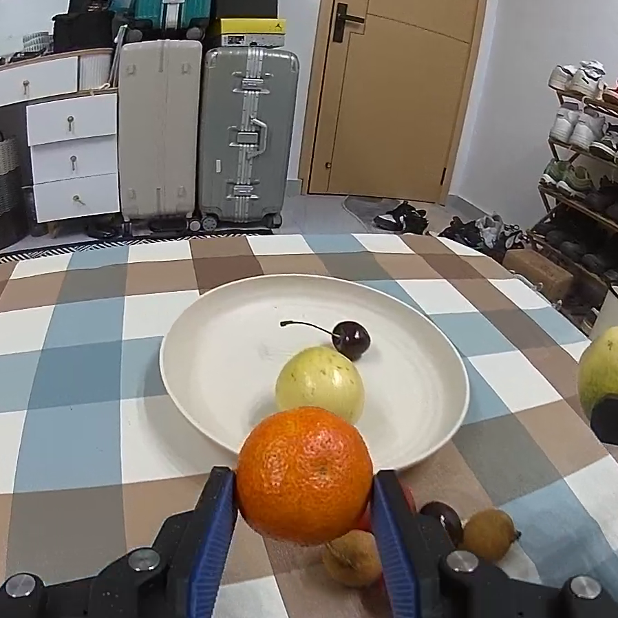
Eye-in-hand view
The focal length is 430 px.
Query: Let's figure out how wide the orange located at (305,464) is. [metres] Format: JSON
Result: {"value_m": 0.038}
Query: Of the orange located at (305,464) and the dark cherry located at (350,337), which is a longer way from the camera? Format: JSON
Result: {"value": "dark cherry"}
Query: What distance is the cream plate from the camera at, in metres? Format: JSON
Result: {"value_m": 0.289}
